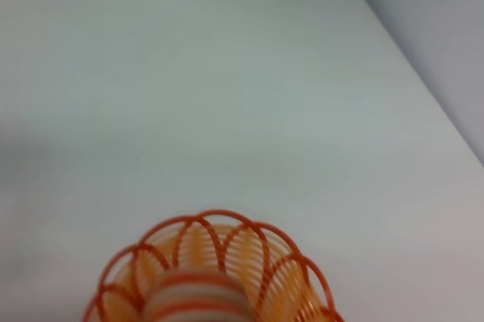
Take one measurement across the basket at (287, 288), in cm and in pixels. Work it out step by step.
Actual span ~ 13.5 cm
Edge pixels: (106, 266), (316, 266)
Apparent span = 316 - 106 = 210 px
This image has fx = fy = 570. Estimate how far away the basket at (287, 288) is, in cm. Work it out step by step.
Distance = focal length * actual span / apparent span = 570 * 13.5 / 210 = 36.6 cm
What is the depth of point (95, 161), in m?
0.410
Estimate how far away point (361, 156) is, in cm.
46.4
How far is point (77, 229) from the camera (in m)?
0.366
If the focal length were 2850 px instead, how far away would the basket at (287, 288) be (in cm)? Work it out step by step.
Distance = focal length * actual span / apparent span = 2850 * 13.5 / 210 = 183.2 cm
